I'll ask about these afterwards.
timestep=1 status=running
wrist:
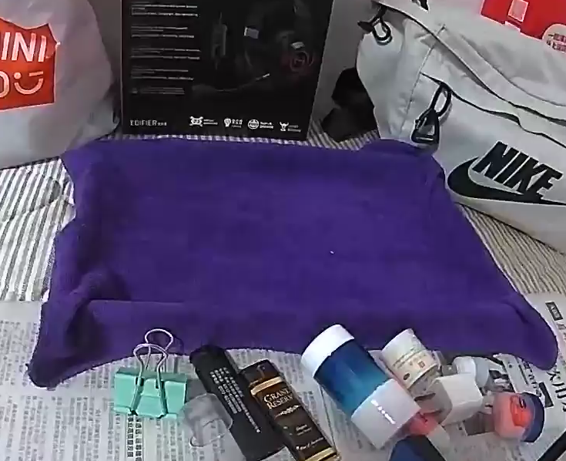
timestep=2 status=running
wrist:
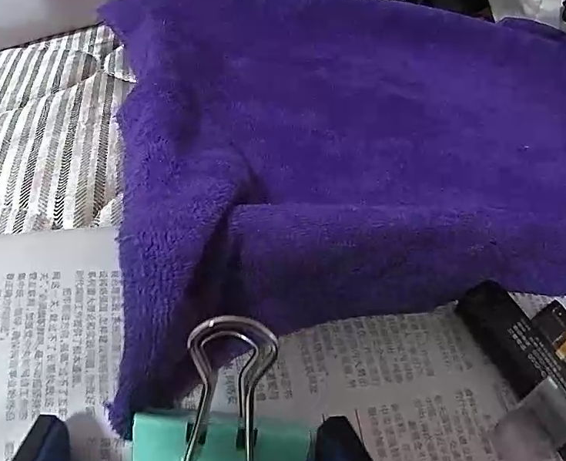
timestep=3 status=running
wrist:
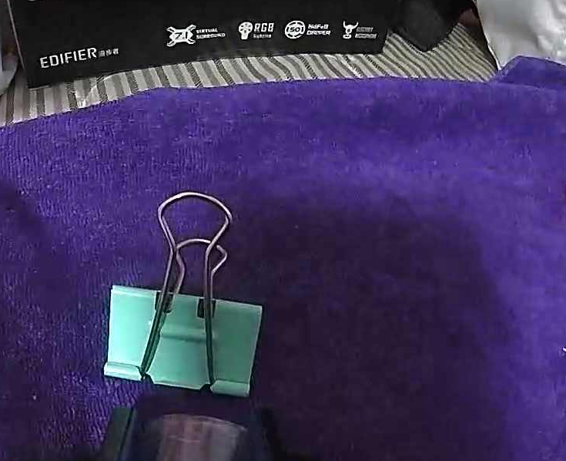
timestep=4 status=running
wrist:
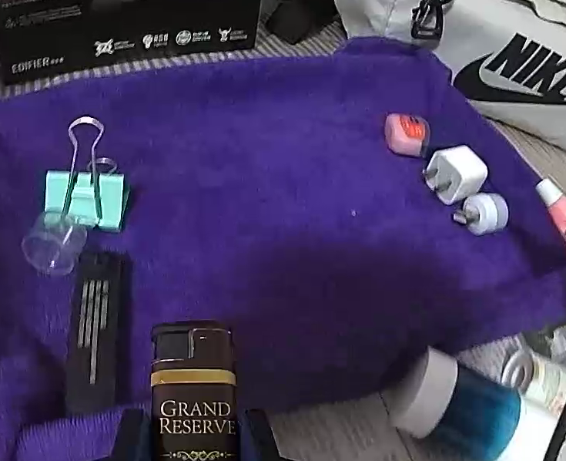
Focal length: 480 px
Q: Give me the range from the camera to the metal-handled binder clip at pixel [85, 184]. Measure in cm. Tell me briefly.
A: The metal-handled binder clip at pixel [85, 184] sits about 21.9 centimetres away.
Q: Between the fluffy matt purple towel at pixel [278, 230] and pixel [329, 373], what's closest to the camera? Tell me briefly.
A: Going with pixel [329, 373].
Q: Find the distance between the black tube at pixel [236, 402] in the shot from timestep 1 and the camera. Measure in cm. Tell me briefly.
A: It's about 25.8 centimetres away.
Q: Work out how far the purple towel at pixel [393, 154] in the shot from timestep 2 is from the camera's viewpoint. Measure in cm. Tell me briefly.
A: Somewhere near 21.1 centimetres.
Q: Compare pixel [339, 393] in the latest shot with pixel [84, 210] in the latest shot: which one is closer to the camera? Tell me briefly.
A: It looks like pixel [339, 393] in the latest shot is nearer.
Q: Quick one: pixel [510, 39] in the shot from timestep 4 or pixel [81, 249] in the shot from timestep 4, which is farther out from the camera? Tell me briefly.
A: Pixel [510, 39] in the shot from timestep 4 lies farther out.
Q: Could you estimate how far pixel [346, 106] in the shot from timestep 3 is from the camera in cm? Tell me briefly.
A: The camera is 18.0 centimetres from pixel [346, 106] in the shot from timestep 3.
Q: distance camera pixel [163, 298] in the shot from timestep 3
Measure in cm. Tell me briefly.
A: I'd estimate 11.8 centimetres.
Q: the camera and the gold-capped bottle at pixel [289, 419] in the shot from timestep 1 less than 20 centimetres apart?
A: No.
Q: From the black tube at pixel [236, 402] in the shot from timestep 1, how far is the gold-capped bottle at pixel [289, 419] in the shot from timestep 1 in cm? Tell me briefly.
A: Straight line: 3.3 centimetres.
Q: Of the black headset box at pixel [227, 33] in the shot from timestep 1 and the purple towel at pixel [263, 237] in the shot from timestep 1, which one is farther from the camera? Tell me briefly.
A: The black headset box is more distant.
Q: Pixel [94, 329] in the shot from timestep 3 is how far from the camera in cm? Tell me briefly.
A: The camera is 12.7 centimetres from pixel [94, 329] in the shot from timestep 3.
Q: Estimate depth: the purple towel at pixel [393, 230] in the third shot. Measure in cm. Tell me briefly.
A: Around 17.8 centimetres.
